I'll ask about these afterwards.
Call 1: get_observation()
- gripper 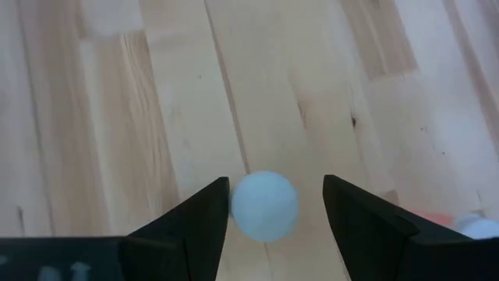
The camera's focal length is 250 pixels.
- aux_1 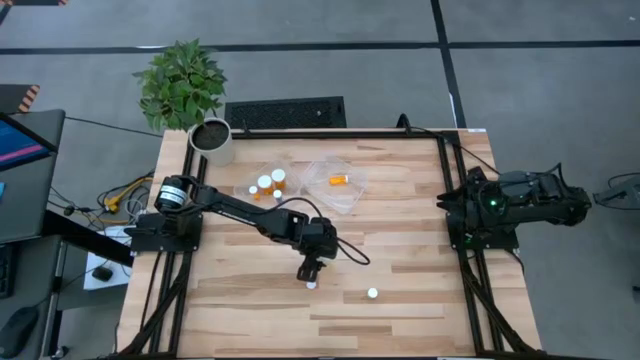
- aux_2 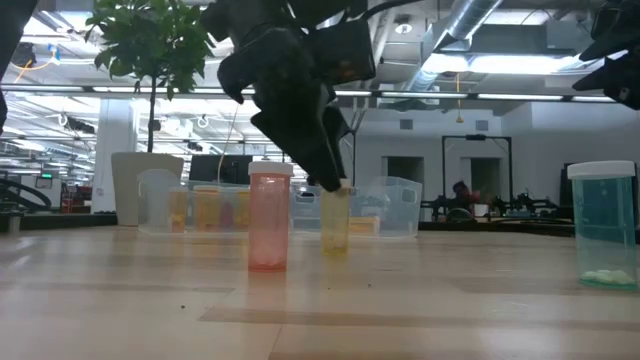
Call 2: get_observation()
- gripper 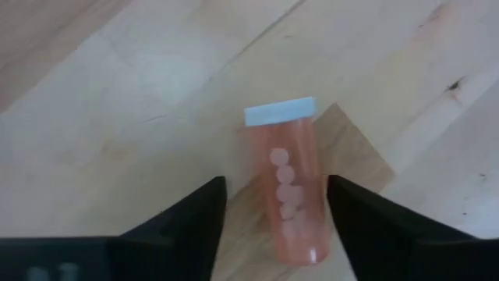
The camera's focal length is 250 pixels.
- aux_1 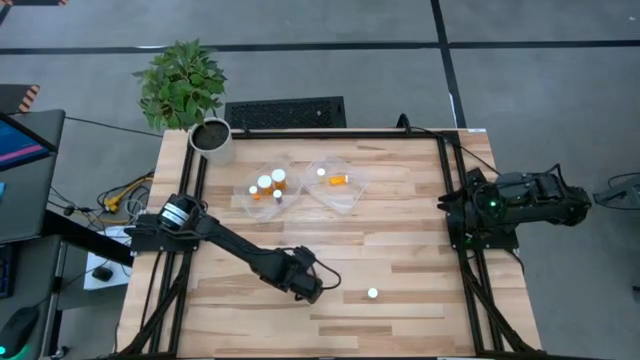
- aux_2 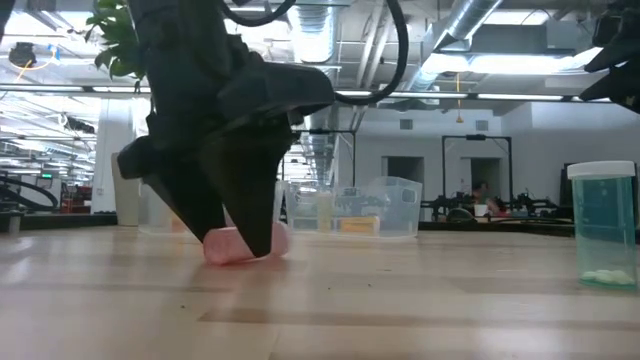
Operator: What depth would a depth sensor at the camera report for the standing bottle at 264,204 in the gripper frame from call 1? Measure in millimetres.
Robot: Roughly 95 mm.
